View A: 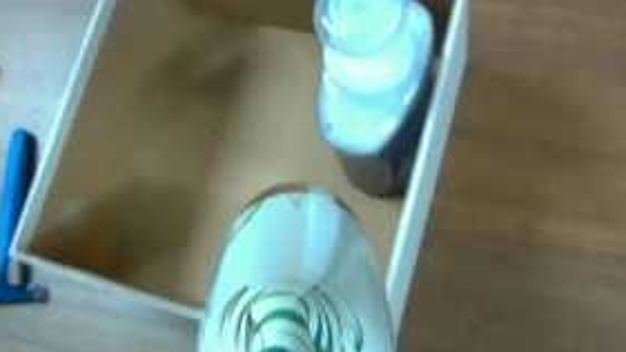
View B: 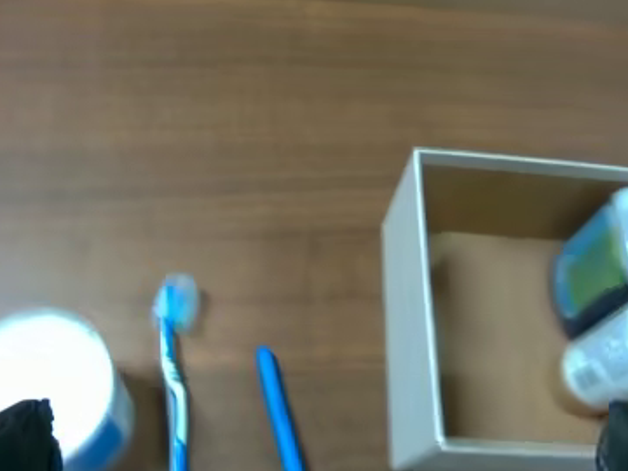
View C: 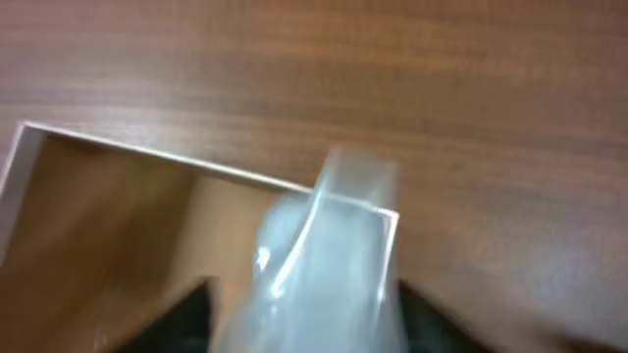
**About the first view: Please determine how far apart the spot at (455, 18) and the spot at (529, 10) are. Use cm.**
I'd say 13 centimetres.

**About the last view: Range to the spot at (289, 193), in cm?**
Estimated at 24 centimetres.

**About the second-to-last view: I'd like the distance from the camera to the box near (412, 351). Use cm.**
Maybe 34 centimetres.

